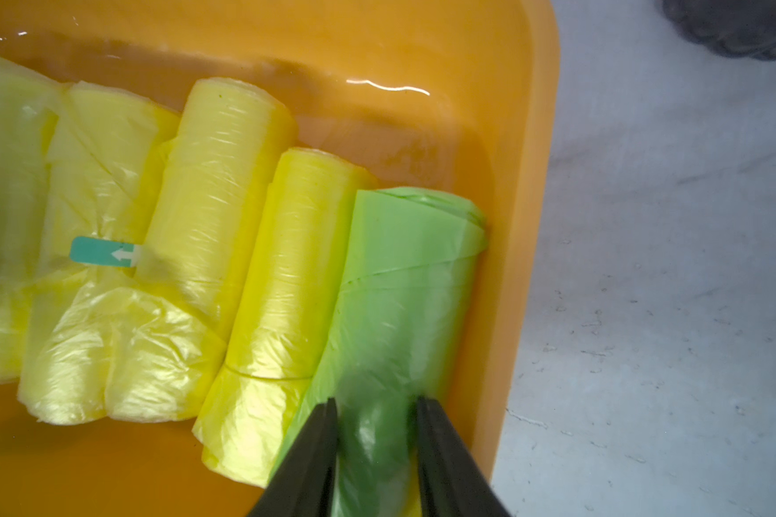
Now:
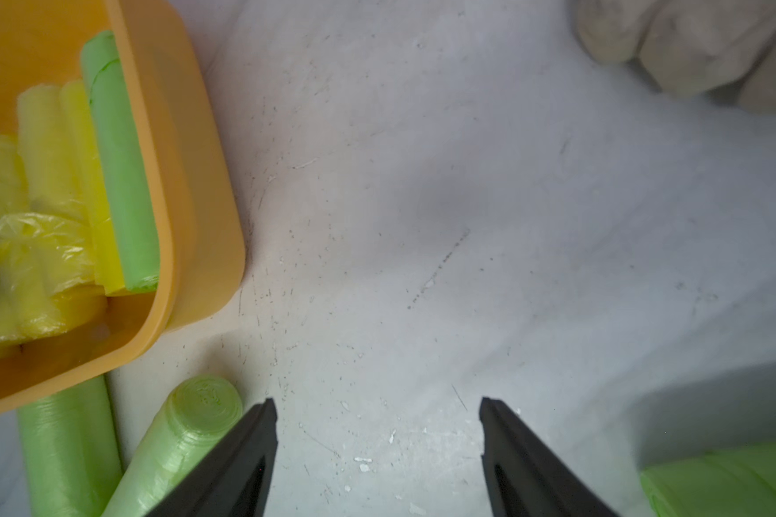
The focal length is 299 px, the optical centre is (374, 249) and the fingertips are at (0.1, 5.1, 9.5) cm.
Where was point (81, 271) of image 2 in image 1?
[181, 403]
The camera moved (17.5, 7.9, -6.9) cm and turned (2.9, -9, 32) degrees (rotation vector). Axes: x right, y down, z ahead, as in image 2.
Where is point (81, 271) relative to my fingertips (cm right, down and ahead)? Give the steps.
Same point in image 1: (181, 403)
Lens distortion: small
With the camera's turn undone = (181, 403) rotated by (-2.9, 9, -32) degrees = (343, 477)
Parallax in x = 343 - 81 = 262 px
Pixels from centre = 343 - 374 = -31 px
Depth = (focal length * move right - pixels from centre * move ahead) / parallax = (299 * 17.5 - (-31) * (-6.9)) / 262 = (5232.5 - 213.9) / 262 = 5018.6 / 262 = 19.2 cm
Right of the camera = (x - centre x) * depth / focal length = (81 - 374) * 19.2 / 299 = -18.8 cm
Down from the camera = (y - centre y) * depth / focal length = (271 - 249) * 19.2 / 299 = 1.4 cm
From the fingertips = (right, down, depth) - fingertips = (-18.8, 1.4, 19.2) - (0.1, 5.1, 9.5) = (-18.9, -3.7, 9.7) cm
If I closed now, would that point be between the fingertips? no
